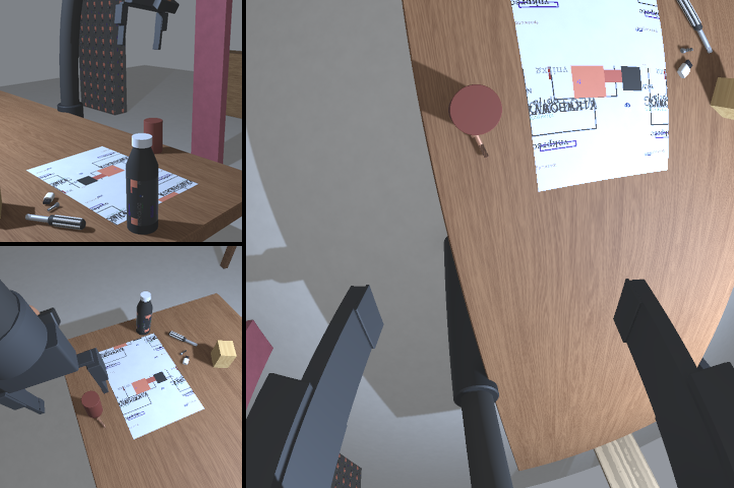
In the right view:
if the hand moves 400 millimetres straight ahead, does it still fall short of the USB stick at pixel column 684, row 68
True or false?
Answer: False.
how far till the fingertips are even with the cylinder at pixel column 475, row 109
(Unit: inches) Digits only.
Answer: 6.5
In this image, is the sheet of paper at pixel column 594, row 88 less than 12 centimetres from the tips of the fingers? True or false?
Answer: False.
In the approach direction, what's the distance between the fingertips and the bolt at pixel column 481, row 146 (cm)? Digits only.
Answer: 23.4
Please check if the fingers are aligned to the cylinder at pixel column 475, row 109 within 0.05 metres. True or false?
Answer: False.
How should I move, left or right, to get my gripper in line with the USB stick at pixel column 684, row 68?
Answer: right
